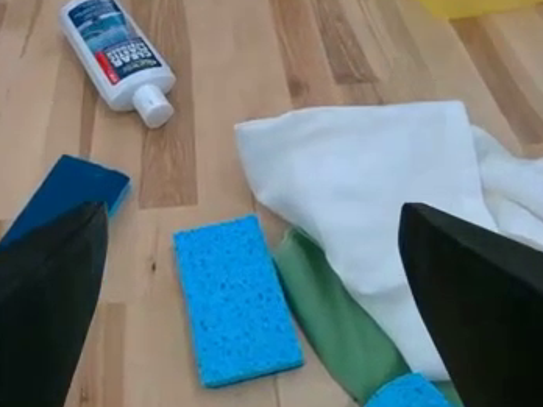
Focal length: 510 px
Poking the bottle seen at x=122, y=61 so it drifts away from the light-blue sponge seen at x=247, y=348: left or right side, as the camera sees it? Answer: Right.
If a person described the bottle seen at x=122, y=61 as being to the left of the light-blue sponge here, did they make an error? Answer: No.
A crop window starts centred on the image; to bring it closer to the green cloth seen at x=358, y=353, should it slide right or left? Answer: Right.
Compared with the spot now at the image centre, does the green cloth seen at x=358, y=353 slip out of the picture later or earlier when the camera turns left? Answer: Earlier.
